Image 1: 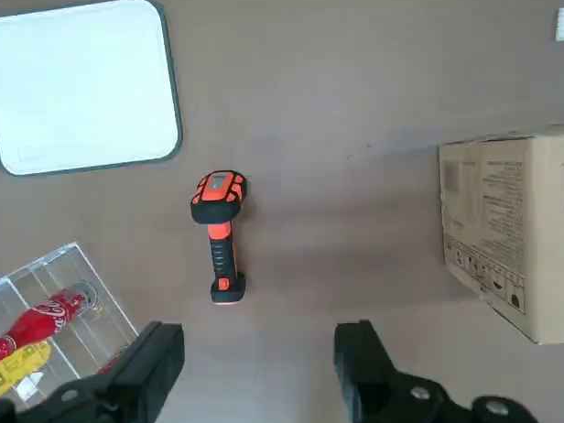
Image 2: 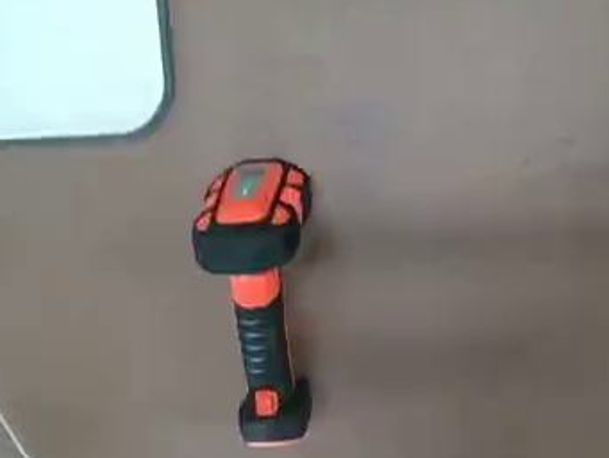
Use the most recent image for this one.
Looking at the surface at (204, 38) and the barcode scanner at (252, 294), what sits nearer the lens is the barcode scanner at (252, 294).
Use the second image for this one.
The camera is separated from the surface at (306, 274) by 53.4 cm.
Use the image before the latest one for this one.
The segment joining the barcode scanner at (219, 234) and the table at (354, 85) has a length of 30.0 cm.
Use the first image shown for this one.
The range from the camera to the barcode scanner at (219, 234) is 50.1 cm.
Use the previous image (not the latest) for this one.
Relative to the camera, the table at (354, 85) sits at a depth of 53.5 cm.
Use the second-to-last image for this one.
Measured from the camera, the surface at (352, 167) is 55.4 cm away.
